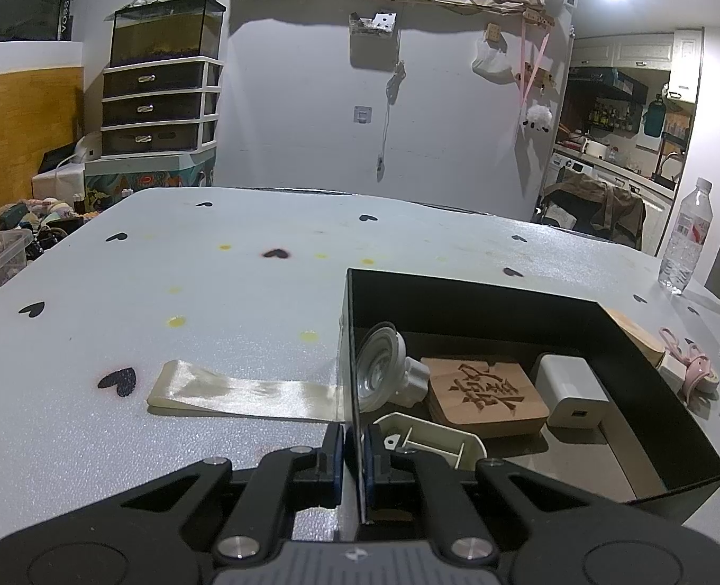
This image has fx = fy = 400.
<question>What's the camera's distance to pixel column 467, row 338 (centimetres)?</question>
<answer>27.5 centimetres</answer>
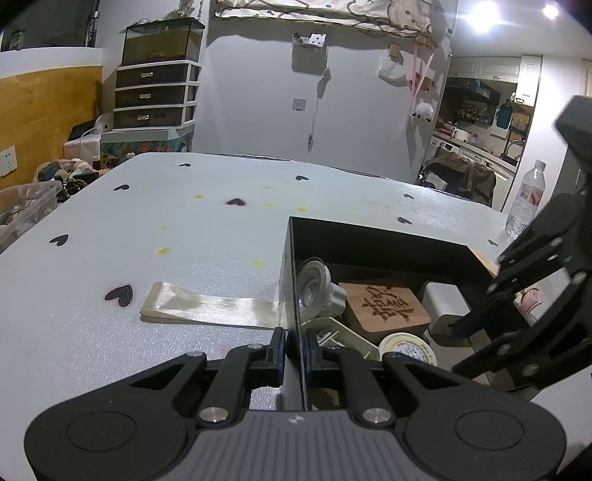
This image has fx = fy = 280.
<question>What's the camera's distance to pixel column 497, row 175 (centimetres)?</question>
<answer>173.3 centimetres</answer>
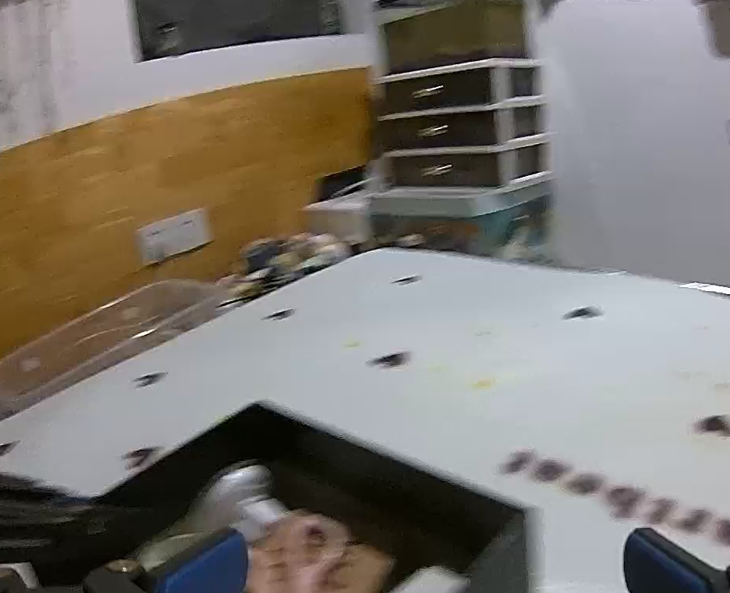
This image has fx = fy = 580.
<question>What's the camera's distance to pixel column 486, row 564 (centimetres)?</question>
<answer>18.9 centimetres</answer>
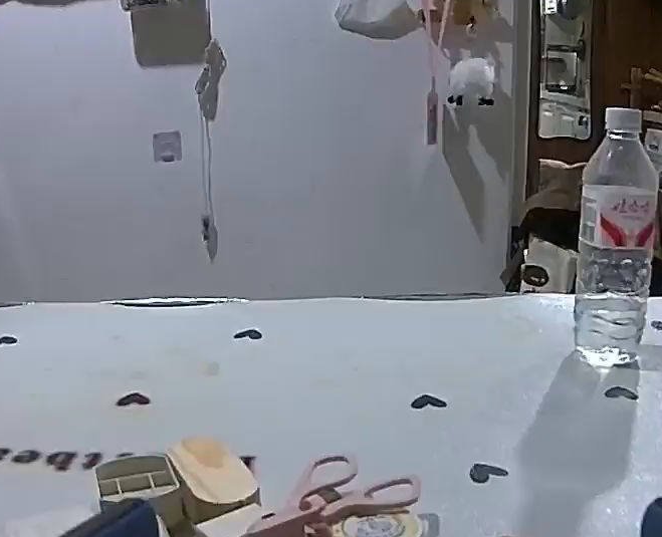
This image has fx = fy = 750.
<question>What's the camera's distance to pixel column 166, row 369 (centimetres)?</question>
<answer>63.3 centimetres</answer>
